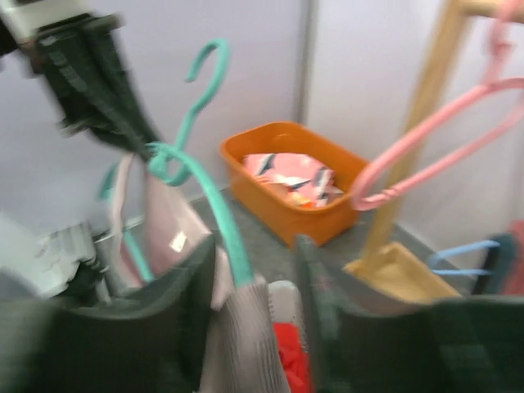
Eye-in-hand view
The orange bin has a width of 40.7 centimeters.
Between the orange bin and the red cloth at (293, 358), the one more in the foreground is the red cloth.
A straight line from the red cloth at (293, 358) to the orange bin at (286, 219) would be 30.1 centimeters long.
